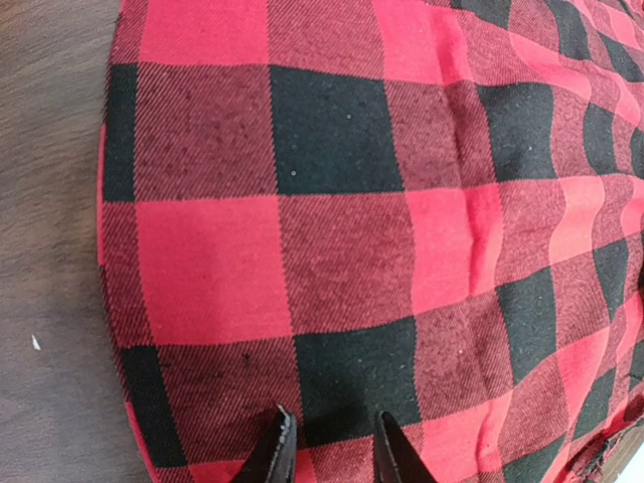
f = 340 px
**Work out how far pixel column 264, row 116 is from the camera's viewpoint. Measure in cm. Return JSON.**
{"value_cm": 8.8}

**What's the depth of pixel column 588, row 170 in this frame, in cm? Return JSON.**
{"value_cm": 12.8}

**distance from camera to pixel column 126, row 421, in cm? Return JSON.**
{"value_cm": 7.8}

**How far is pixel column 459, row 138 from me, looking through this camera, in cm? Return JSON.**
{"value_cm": 10.7}

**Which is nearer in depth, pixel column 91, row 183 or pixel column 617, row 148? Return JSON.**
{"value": "pixel column 91, row 183"}

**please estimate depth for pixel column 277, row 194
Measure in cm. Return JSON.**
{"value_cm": 8.9}

